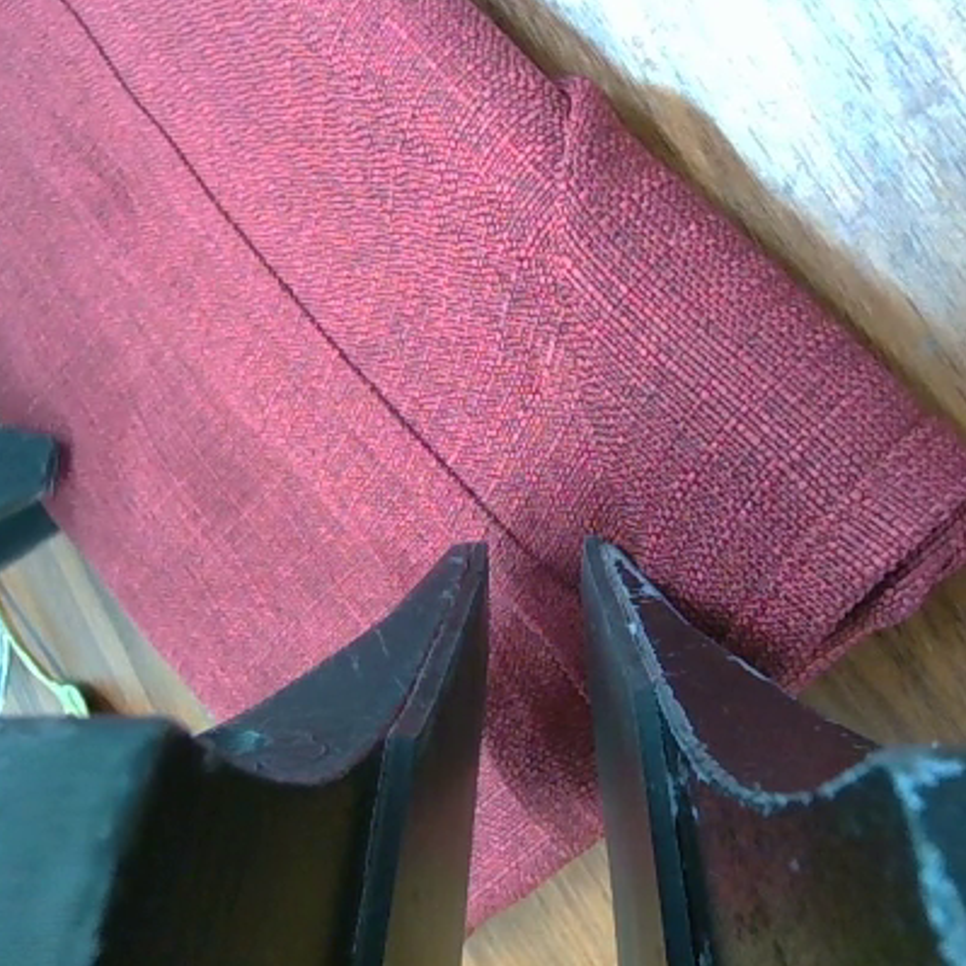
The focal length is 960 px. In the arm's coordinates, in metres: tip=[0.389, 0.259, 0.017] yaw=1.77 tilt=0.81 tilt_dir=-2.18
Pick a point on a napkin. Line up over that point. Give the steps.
Napkin: at (357, 265)
Where the gripper would land: (537, 562)
Gap right in the picture ≈ -0.037 m
Gap up in the picture ≈ 0.043 m
Picture right, in the arm's axes = (cos(yaw), sin(yaw)) = (cos(1.77), sin(1.77)) = (-0.198, 0.980)
Picture up, in the arm's axes = (-sin(yaw), cos(yaw)) = (-0.980, -0.198)
Move = gap right × picture right + gap up × picture up = -0.037 × (-0.198, 0.980) + 0.043 × (-0.980, -0.198) = (-0.035, -0.045) m
New position = tip + move = (0.389, 0.259) + (-0.035, -0.045) = (0.354, 0.214) m
Distance to move = √((-0.035)² + (-0.045)²) = 0.057 m
Lined up before moving (within 0.02 m)? 0.057 ≥ 0.02, so no
